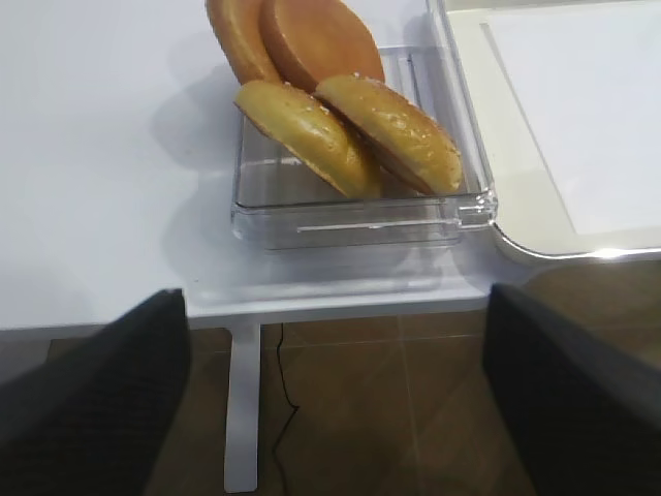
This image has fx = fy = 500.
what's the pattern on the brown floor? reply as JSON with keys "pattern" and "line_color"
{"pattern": "tiles", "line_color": "dark"}

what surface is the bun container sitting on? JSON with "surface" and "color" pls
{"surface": "table", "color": "white"}

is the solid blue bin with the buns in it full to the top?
The bin holding the buns isn't solid blue, it's clear and see-through.

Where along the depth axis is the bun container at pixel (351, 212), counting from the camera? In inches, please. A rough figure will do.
10 inches

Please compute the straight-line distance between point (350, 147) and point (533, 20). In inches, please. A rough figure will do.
10 inches

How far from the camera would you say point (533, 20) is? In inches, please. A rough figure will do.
16 inches

